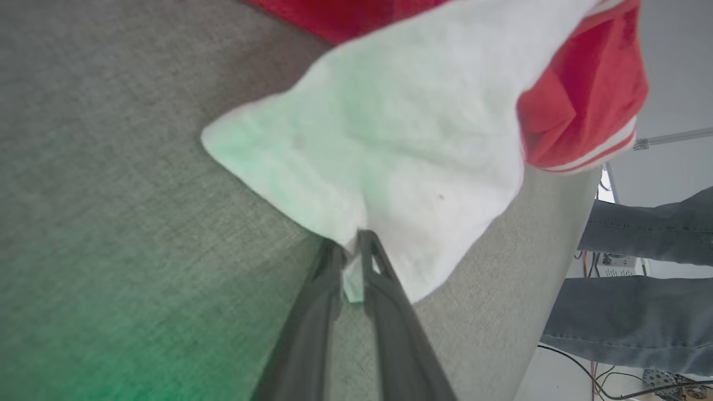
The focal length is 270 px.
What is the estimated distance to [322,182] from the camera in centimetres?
9.5

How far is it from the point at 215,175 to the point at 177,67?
0.036 meters

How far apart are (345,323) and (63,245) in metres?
0.091

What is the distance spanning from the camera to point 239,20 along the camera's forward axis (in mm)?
95

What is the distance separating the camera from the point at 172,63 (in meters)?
0.084

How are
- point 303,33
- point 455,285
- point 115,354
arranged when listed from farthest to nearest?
point 455,285
point 303,33
point 115,354

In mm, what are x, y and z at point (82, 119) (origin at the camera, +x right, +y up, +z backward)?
(-74, 20, -71)

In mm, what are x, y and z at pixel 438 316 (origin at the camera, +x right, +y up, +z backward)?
(43, -64, -141)

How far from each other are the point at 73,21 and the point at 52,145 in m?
0.036

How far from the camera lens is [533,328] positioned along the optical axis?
21.3 cm

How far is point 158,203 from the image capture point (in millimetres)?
79

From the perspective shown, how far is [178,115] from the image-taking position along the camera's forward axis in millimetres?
83

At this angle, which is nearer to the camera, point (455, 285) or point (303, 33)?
point (303, 33)

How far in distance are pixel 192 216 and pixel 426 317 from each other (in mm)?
114

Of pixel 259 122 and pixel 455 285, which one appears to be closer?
pixel 259 122

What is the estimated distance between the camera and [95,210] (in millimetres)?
71

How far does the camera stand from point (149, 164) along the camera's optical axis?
78 millimetres

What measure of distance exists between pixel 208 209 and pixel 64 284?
3.9cm

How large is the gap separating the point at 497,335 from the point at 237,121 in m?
0.196

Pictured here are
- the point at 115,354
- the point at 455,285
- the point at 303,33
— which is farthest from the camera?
the point at 455,285

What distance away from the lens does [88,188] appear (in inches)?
2.78

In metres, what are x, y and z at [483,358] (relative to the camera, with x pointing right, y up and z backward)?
(0.080, -0.104, -0.168)

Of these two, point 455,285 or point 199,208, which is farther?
point 455,285
